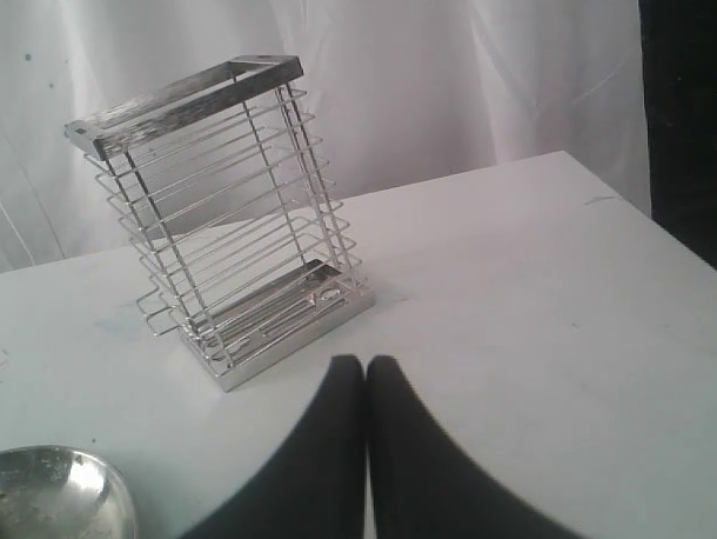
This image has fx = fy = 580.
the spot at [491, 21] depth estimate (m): 0.718
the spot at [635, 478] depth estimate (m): 0.313
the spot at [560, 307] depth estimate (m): 0.455
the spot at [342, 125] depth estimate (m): 0.777
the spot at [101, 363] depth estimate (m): 0.526
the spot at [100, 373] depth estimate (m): 0.511
